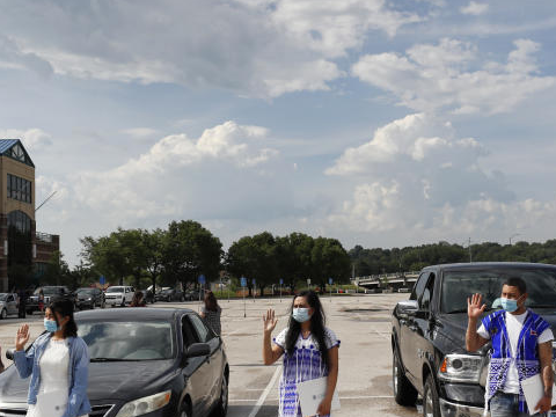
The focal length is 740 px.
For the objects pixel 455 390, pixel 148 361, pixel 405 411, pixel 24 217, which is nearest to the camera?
pixel 455 390

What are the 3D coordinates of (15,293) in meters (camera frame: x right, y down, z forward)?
(-15.38, 5.15, 46.50)

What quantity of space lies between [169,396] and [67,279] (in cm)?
7371

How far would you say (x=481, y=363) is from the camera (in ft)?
19.5

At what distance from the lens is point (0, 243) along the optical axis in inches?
2730

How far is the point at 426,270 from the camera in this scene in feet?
29.2

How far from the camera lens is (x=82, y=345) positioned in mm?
5706

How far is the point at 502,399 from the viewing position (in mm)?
5101

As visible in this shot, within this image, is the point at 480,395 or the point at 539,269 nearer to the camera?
the point at 480,395

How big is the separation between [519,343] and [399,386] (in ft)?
16.3

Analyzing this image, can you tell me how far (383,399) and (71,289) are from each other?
62.6 m

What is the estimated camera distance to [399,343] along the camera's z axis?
9507mm

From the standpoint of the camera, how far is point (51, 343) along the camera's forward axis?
5675 millimetres

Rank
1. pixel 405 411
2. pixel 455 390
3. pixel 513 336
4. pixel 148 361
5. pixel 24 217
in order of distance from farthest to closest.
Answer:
pixel 24 217 → pixel 405 411 → pixel 148 361 → pixel 455 390 → pixel 513 336

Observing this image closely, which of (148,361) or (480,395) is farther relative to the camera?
(148,361)

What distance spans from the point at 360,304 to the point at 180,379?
4853 centimetres

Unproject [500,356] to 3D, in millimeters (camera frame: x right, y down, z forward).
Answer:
(1618, 1077, 5152)

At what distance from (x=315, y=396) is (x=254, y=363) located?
37.2 ft

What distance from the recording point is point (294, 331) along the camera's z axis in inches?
206

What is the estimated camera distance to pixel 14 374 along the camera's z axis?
6984mm

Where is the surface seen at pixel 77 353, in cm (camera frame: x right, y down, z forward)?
(-145, 107, 562)

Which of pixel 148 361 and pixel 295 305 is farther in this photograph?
pixel 148 361

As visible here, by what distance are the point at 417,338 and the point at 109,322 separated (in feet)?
10.7
